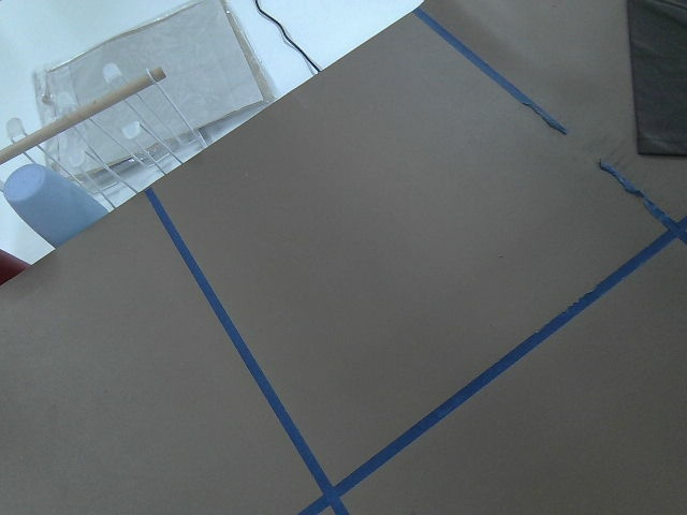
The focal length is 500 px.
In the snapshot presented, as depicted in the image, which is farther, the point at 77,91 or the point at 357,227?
the point at 77,91

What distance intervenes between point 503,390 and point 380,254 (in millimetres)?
174

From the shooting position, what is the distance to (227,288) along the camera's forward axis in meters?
0.53

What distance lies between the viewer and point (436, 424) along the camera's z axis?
1.448 feet

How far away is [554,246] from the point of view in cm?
48.5

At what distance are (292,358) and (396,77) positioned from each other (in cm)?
35.2

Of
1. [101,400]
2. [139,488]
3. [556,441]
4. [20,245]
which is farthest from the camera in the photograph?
[20,245]

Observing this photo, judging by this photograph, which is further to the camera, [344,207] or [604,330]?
[344,207]

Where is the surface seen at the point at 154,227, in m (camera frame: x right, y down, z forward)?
(-0.218, -0.037, 0.573)

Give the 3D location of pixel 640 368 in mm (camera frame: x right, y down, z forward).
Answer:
(256, 93, 430)

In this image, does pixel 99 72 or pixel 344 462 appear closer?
pixel 344 462

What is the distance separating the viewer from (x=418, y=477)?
427 millimetres

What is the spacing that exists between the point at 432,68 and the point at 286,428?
17.15 inches

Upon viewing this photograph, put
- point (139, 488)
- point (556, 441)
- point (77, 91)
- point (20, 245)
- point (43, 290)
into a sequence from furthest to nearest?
point (77, 91), point (20, 245), point (43, 290), point (139, 488), point (556, 441)

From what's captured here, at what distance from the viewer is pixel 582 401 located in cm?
42.8

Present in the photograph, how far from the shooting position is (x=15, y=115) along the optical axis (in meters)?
0.82

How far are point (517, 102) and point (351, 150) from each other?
0.19m

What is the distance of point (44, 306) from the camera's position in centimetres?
55.7

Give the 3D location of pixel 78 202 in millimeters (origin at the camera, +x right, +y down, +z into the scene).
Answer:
(-314, -69, 590)

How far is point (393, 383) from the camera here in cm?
46.1

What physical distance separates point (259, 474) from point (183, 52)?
66.4cm

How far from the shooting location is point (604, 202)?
0.49m

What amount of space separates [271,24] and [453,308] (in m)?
0.59
